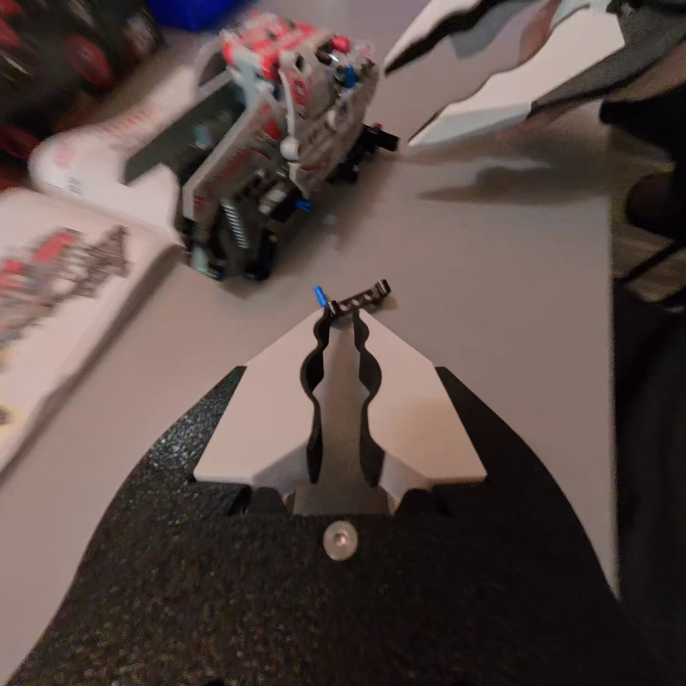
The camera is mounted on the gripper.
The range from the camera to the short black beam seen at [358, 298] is seventeen centimetres.
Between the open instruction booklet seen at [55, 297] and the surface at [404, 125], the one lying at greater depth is the surface at [404, 125].
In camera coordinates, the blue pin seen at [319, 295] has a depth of eighteen centimetres.
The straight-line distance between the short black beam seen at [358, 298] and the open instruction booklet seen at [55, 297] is eighteen centimetres.
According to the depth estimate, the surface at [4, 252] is nineteen centimetres from the camera.
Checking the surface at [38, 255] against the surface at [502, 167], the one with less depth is the surface at [38, 255].
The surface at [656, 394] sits seventeen centimetres from the camera.
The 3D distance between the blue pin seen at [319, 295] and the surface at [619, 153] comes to one hundred seventy-two centimetres.
